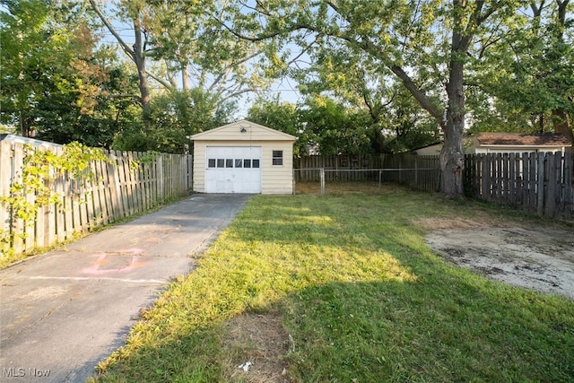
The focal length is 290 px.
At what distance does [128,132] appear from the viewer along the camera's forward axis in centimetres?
1470

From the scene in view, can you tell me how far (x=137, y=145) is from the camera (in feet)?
46.4

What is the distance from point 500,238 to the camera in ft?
17.4

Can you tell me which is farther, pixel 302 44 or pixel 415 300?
pixel 302 44

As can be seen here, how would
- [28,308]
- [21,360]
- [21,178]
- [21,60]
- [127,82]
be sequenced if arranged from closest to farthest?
[21,360], [28,308], [21,178], [21,60], [127,82]

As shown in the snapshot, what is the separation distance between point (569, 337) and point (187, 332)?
295cm

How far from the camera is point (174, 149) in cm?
1448

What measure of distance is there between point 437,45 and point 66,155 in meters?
11.4

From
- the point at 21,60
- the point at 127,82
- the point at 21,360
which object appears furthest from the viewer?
the point at 127,82

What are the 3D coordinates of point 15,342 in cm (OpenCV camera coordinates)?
(-197, 109, 210)

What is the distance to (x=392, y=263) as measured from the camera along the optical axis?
3.81 metres

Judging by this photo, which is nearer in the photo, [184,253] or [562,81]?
[184,253]

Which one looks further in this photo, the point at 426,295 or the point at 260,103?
the point at 260,103

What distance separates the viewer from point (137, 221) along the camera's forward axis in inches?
253

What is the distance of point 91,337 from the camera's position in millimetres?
2168

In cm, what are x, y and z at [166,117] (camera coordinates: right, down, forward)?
(-625, -381, 1499)

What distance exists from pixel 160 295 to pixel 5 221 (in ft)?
8.23

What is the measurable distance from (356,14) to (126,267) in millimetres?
9127

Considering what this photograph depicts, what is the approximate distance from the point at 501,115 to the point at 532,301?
16.0m

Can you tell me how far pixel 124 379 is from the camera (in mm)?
1742

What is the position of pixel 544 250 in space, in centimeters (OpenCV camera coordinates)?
(402, 92, 451)

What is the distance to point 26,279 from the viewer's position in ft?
10.3

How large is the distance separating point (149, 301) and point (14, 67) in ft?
56.6
